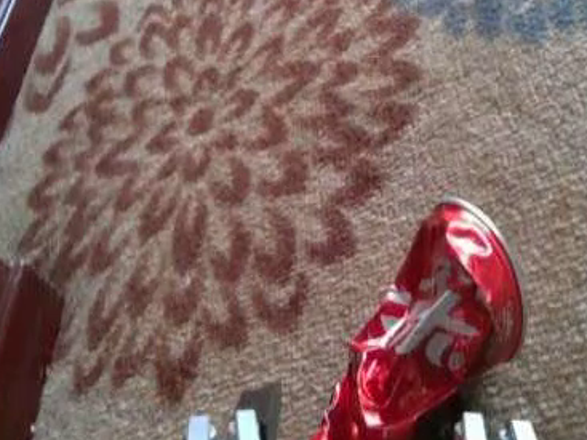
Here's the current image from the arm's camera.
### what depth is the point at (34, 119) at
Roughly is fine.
19 in

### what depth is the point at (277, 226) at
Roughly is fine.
12 in

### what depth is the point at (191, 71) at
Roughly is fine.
16 in

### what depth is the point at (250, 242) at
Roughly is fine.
12 in

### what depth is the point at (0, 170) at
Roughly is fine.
18 in

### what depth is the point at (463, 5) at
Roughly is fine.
12 in

